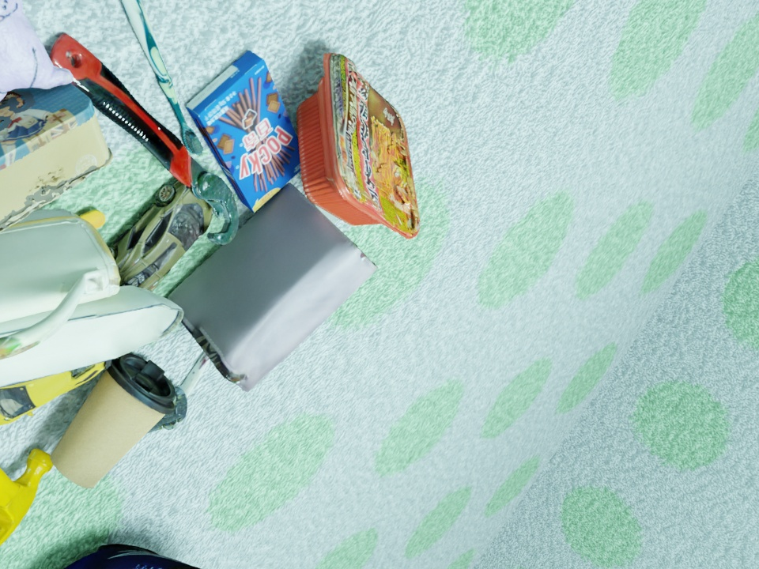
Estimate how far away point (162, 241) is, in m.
0.715
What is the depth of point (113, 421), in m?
0.759
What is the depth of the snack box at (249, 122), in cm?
74.3
